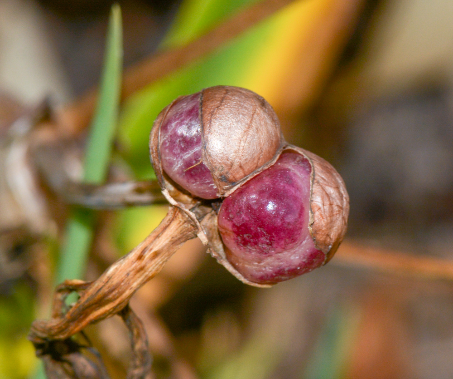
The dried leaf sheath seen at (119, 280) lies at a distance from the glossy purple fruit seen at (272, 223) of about 0.4in.
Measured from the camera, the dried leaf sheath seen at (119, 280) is 1.5in away.
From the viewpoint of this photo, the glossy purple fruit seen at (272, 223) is 1.4in away.
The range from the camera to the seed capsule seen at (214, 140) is 1.4in.
